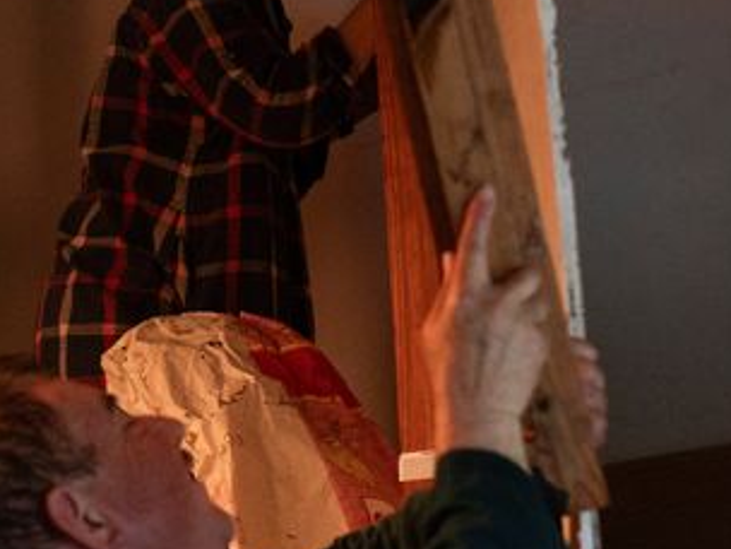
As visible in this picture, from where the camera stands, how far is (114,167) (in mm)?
4267

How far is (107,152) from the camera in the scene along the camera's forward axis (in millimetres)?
4268

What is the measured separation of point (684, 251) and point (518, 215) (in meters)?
2.27

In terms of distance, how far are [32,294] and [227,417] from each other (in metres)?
2.30

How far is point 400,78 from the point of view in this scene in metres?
1.98

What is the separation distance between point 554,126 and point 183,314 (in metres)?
1.54

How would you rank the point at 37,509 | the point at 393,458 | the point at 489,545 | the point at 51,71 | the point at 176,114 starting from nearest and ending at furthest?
1. the point at 489,545
2. the point at 37,509
3. the point at 393,458
4. the point at 176,114
5. the point at 51,71

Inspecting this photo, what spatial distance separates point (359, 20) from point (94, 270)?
2.28 ft

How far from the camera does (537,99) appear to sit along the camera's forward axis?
2.45 m

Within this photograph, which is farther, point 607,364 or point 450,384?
point 607,364

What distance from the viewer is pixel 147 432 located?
2360 millimetres

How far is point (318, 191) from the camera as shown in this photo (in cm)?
493

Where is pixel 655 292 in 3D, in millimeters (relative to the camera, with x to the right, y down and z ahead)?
(514, 32, 4249)

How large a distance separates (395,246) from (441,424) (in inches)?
62.3

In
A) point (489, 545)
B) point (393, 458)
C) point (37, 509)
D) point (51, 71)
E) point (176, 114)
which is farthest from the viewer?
point (51, 71)

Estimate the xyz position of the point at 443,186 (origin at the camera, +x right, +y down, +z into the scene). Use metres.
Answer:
(0.06, -0.07, 1.96)

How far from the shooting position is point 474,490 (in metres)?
1.91

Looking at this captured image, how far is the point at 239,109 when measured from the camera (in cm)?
406

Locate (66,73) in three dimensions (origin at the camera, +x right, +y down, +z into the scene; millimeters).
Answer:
(-674, -452, 5443)

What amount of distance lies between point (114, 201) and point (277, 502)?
3.49 feet

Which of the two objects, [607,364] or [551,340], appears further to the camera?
[607,364]

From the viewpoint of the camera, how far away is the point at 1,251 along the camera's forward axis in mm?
5661

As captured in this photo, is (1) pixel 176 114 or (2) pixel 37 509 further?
(1) pixel 176 114
